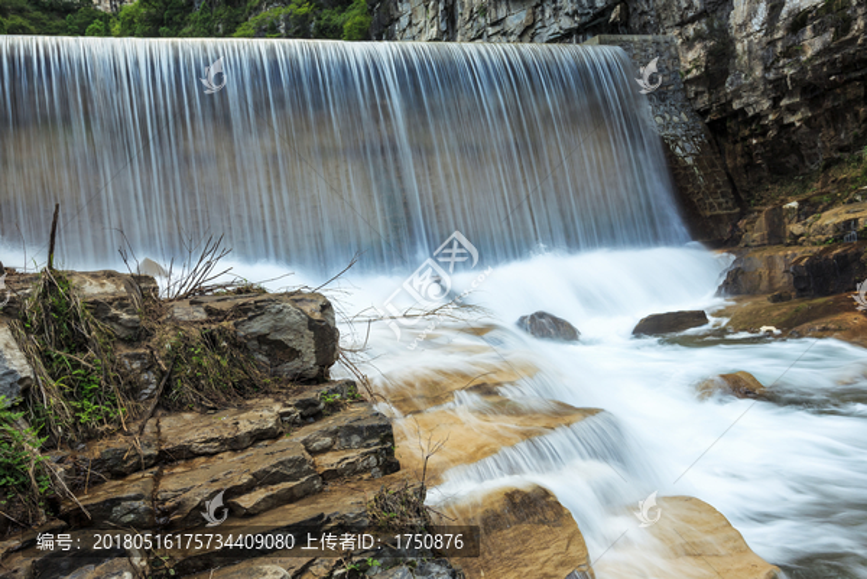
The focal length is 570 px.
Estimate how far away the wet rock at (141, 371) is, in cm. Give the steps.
Opposite edges: (124, 351), (149, 397)
Actual span ≈ 29.5 cm
Apparent span = √((149 − 124)² + (397 − 351)²) = 52 px
Depth = focal length × actual span ÷ apparent span = 570 × 29.5 ÷ 52 = 323.4 cm
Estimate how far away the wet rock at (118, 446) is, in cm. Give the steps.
Opposite edges: (77, 463), (157, 431)
Actual span ≈ 41.2 cm
Apparent span = √((157 − 77)² + (463 − 431)²) = 86 px
Depth = focal length × actual span ÷ apparent span = 570 × 41.2 ÷ 86 = 273.1 cm
